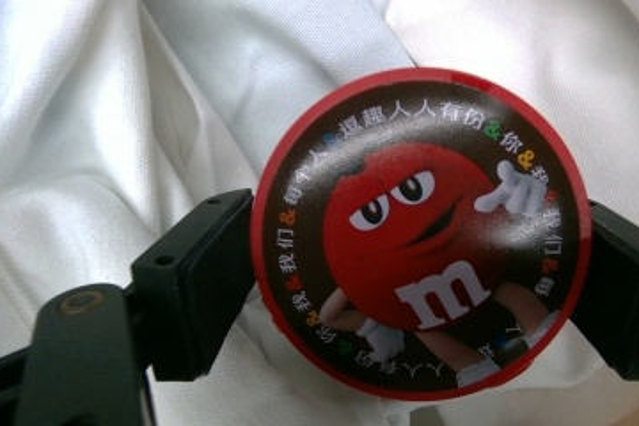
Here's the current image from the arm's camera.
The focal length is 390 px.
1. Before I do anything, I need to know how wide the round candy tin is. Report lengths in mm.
Roughly 63 mm.
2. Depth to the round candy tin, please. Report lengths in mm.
Roughly 71 mm.
